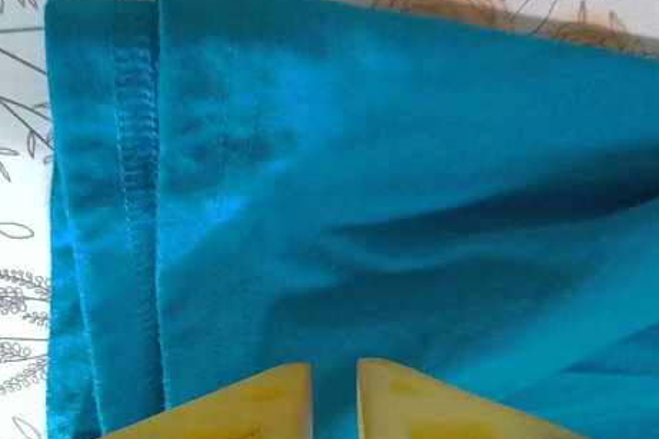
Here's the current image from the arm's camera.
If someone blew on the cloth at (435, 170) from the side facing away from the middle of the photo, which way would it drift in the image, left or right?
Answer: left
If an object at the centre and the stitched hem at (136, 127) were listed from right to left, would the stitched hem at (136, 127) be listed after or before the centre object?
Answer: after
